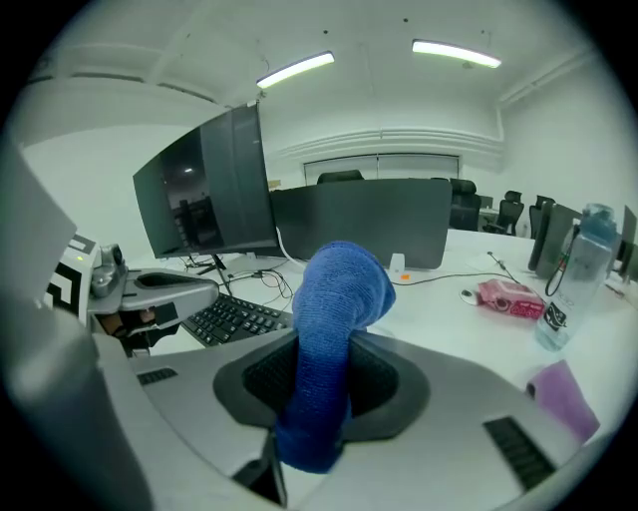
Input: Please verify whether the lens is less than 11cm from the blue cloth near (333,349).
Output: yep
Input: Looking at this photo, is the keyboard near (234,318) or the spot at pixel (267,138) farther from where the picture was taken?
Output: The spot at pixel (267,138) lies farther out.
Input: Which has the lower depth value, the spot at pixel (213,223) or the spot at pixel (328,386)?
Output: The spot at pixel (328,386).
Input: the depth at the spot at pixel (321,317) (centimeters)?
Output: Somewhere near 9.2cm.
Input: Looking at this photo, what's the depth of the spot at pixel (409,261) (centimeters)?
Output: I'd say 39.2cm.
